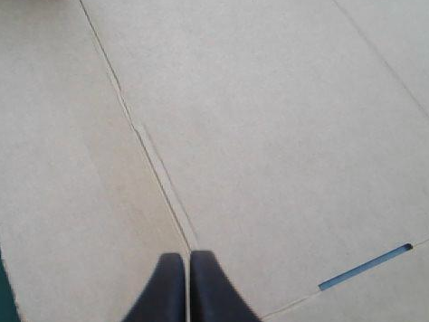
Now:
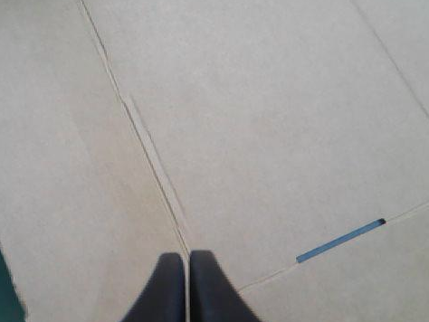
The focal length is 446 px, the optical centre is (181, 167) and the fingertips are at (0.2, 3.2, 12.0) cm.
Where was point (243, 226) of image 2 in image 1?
[261, 252]
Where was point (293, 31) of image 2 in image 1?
[304, 62]
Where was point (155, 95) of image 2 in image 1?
[167, 123]
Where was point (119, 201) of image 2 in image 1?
[129, 224]
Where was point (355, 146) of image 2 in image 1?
[374, 170]
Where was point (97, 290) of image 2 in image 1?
[104, 313]
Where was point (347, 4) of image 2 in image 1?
[355, 37]
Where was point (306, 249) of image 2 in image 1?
[328, 276]
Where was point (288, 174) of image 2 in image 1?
[305, 199]
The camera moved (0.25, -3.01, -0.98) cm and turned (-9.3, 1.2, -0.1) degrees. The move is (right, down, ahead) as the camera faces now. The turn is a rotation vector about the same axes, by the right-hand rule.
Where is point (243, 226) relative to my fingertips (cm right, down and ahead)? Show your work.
In image 1: (261, 252)
Lens distortion: small
With the camera's turn undone = (261, 252) rotated by (9.3, -1.2, 0.1) degrees = (250, 179)
Shift in y = 179 - 226 = -47 px
Pixels from centre = 179 - 167 = 12 px
Depth = (focal length * move down - pixels from centre * move ahead) / shift = (446 * (-3.01) - 12 * (-0.98)) / (-47) = (-1342.46 - (-11.76)) / (-47) = -1330.7 / (-47) = 28.3 cm
Right of the camera = (x - centre x) * depth / focal length = (243 - 181) * 28.3 / 446 = 3.9 cm
Down from the camera = (y - centre y) * depth / focal length = (226 - 167) * 28.3 / 446 = 3.7 cm
From the fingertips = (right, down, depth) - fingertips = (3.9, 3.7, 28.3) - (0.2, 3.2, 12.0) = (3.7, 0.5, 16.3) cm
Is that point where the fingertips would close? no
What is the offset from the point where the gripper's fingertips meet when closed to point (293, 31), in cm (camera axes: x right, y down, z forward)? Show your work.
In image 1: (304, 62)
Lens distortion: small
With the camera's turn undone = (304, 62) rotated by (9.3, -1.2, 0.1) degrees = (301, -17)
Shift in y = -17 - 31 = -48 px
Pixels from centre = -17 - 167 = -184 px
Depth = (focal length * move down - pixels from centre * move ahead) / shift = (446 * (-3.01) - (-184) * (-0.98)) / (-48) = (-1342.46 - 180.32) / (-48) = -1522.78 / (-48) = 31.7 cm
Right of the camera = (x - centre x) * depth / focal length = (293 - 181) * 31.7 / 446 = 8.0 cm
Down from the camera = (y - centre y) * depth / focal length = (31 - 167) * 31.7 / 446 = -9.7 cm
From the fingertips = (right, down, depth) - fingertips = (8.0, -9.7, 31.7) - (0.2, 3.2, 12.0) = (7.8, -12.9, 19.7) cm
Is that point where the fingertips would close? no
